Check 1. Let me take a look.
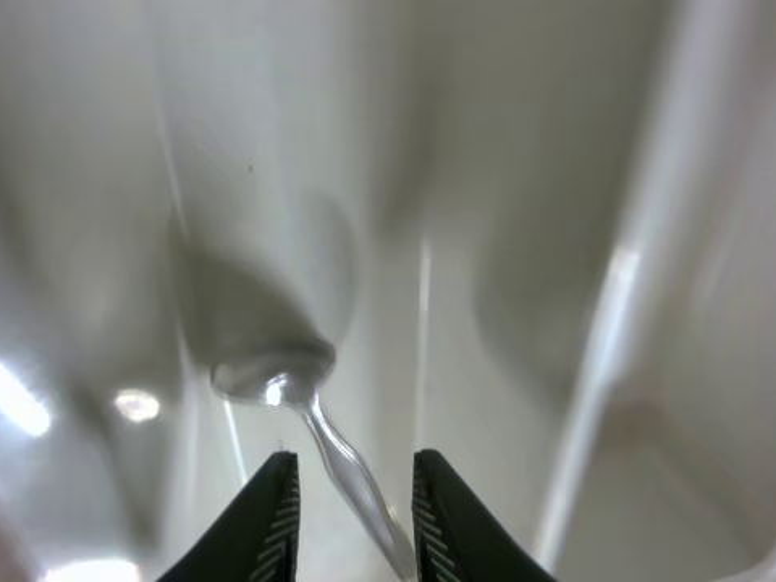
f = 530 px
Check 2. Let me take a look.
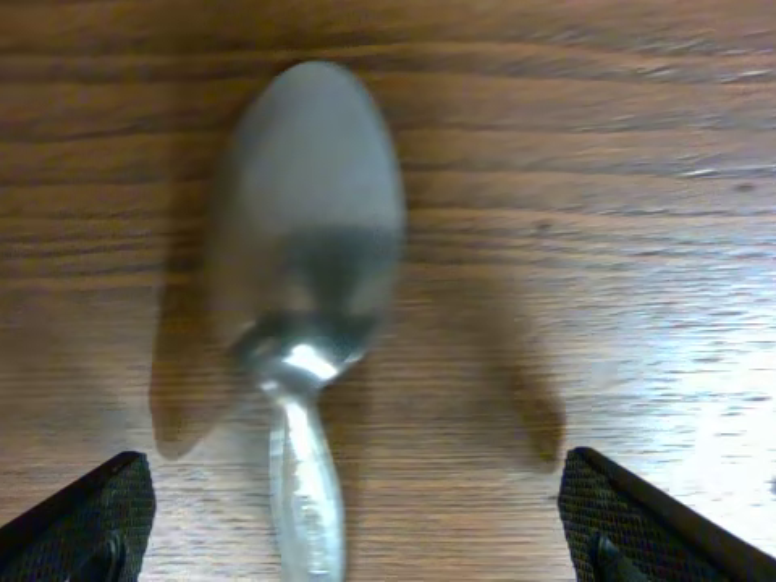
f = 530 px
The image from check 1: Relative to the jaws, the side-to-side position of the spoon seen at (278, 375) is 2 centimeters left.
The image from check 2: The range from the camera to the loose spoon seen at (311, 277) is 7 centimeters.
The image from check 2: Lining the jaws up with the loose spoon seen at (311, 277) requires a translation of 1 centimeter left and 4 centimeters up.
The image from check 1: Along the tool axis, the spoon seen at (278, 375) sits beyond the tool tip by 4 centimeters.
